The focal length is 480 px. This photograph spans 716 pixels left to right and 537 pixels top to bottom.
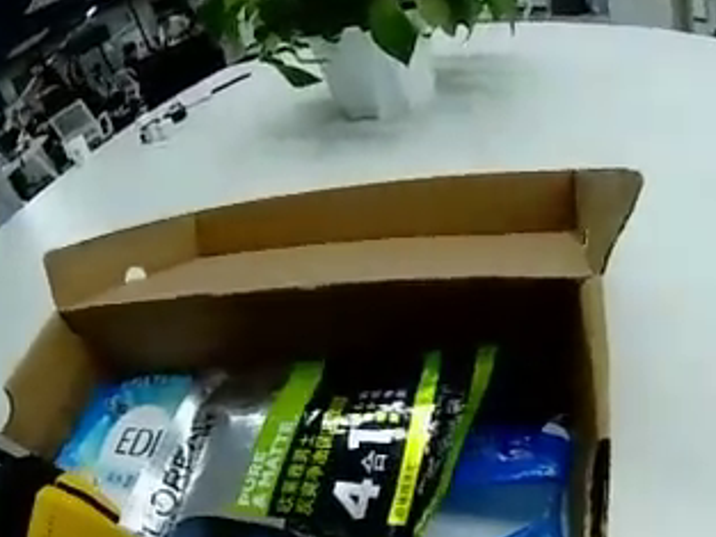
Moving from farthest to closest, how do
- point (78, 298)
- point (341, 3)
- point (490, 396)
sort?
point (341, 3) → point (78, 298) → point (490, 396)

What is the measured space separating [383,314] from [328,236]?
173 millimetres

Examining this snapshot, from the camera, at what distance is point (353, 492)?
0.148 m

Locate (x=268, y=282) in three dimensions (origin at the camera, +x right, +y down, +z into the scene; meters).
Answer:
(-0.039, 0.005, 0.211)

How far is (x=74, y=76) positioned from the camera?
4833mm

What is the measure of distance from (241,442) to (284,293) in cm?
6.4

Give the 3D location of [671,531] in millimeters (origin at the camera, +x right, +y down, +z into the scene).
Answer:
(124, 100, 140)

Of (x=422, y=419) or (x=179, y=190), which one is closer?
(x=422, y=419)

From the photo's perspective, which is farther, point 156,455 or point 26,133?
point 26,133

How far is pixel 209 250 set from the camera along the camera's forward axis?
389mm

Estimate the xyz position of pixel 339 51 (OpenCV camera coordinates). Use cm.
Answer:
(-2.5, -25.4, 52.2)

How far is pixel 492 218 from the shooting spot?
0.299 meters

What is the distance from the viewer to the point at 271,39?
55.8 cm

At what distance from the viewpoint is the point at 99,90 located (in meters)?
4.985

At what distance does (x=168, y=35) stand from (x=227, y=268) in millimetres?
6271

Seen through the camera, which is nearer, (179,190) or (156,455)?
(156,455)

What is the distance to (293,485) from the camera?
15.7 cm

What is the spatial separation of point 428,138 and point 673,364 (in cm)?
35.6

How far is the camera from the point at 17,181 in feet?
13.950

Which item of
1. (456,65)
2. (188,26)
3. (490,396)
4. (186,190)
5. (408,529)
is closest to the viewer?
(408,529)

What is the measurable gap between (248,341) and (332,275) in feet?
0.176

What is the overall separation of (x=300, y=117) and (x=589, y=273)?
0.627 meters

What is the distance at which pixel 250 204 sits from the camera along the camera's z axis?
0.368m
